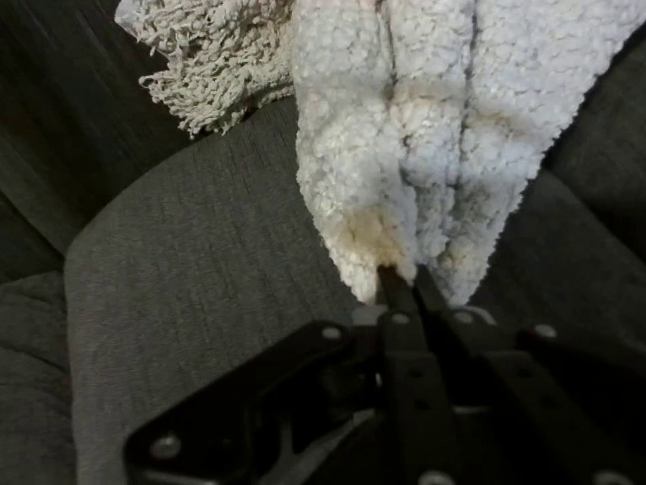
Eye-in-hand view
**Question:** For pixel (351, 149) and pixel (33, 286), which is farther from the camera?
**Answer:** pixel (33, 286)

**Question:** Kindly provide the distance between pixel (465, 408) and pixel (201, 344). Answer in centimetres.
**Answer:** 37.3

**Question:** distance camera pixel (435, 141)
Answer in centimetres.
**Answer:** 19.0

